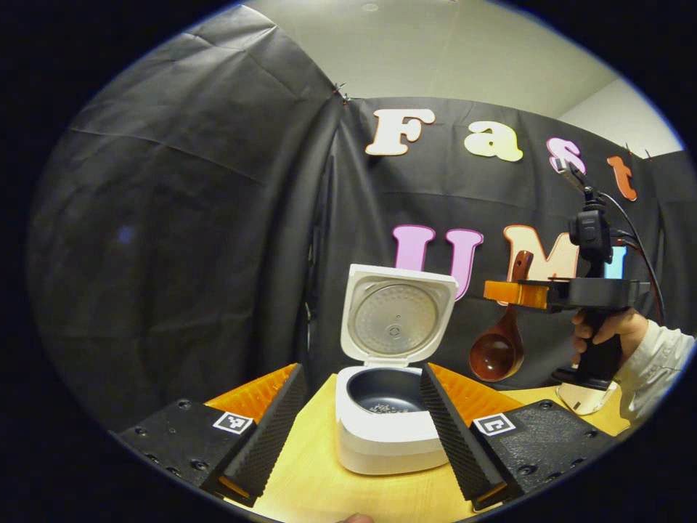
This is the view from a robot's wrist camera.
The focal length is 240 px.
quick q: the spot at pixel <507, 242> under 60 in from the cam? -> yes
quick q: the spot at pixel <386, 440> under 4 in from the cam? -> no
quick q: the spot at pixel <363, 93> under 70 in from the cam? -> yes
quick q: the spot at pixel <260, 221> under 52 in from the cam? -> yes
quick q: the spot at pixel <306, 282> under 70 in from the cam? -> yes
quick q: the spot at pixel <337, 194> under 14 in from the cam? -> no
